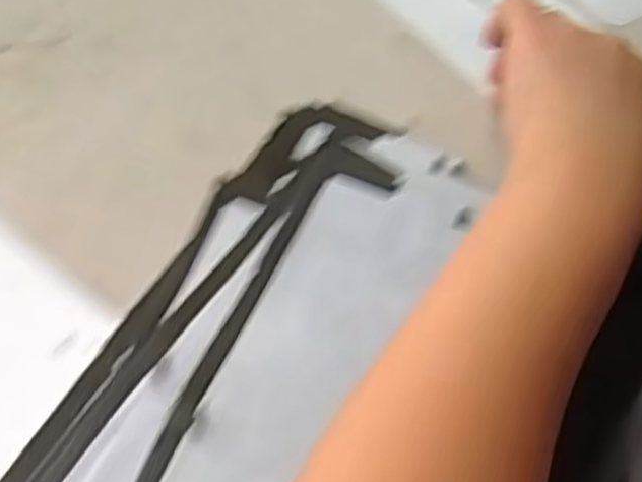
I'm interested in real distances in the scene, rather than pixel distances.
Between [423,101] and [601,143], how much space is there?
146 mm

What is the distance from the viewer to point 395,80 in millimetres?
393

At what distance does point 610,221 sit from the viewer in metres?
0.23

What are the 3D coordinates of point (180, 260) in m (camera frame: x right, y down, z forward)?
(-0.060, 0.008, 0.377)

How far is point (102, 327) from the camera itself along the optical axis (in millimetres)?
378

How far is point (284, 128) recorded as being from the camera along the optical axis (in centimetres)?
39.1

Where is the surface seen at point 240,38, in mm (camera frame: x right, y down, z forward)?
(-40, -107, 420)

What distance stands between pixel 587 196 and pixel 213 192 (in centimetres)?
19.6

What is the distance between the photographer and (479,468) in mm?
204

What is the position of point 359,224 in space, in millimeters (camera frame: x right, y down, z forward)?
(19, -8, 361)

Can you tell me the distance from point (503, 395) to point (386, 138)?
0.639 ft

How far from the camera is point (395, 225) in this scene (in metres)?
0.36

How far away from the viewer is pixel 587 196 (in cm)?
23.6

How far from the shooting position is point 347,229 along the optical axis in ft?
1.19

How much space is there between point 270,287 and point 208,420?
59mm

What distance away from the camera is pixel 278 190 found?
14.94 inches

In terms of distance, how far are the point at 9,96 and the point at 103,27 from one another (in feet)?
0.19
